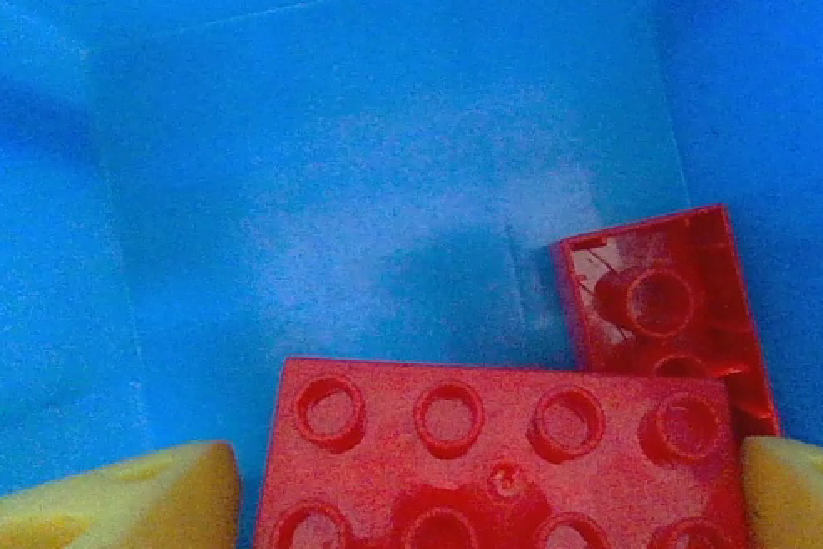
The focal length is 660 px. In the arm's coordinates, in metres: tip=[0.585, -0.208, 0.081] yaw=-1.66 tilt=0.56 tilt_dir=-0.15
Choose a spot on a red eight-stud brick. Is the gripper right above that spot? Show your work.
Red eight-stud brick: at (502, 491)
Spot straight below the gripper: (484, 477)
Error right in the picture ≈ 0.002 m
Error up in the picture ≈ 0.000 m
Picture right, in the arm's axes = (cos(yaw), sin(yaw)) = (cos(-1.66), sin(-1.66)) = (-0.089, -0.996)
Picture up, in the arm's axes = (-sin(yaw), cos(yaw)) = (0.996, -0.089)
Move = error right * picture right + error up * picture up = 0.002 * (-0.089, -0.996) + 0.000 * (0.996, -0.089) = (0.000, -0.002) m
New position = tip + move = (0.585, -0.208) + (0.000, -0.002) = (0.585, -0.210) m
Length of the move = sqrt(0.000^2 + (-0.002)^2) = 0.002 m
Lined up (within 0.02 m)? 0.002 < 0.02, so yes
